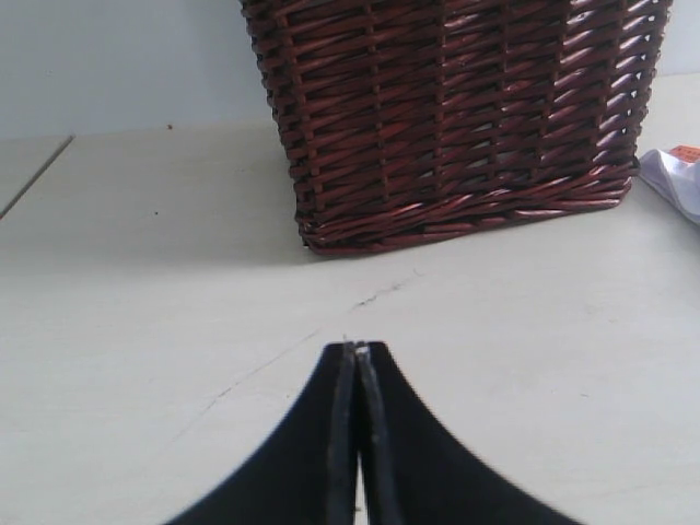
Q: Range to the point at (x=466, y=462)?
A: ~7.2 centimeters.
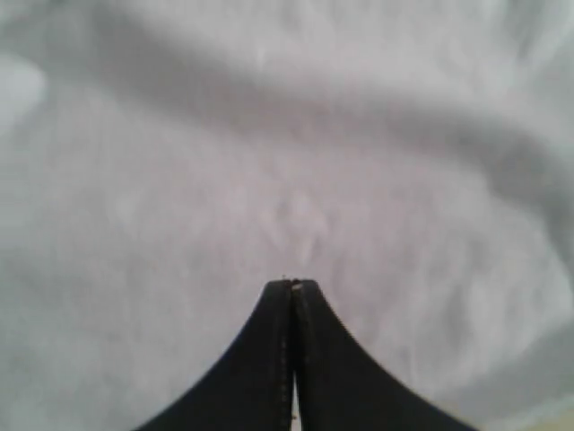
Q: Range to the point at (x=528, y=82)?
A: ~24.2 centimeters.
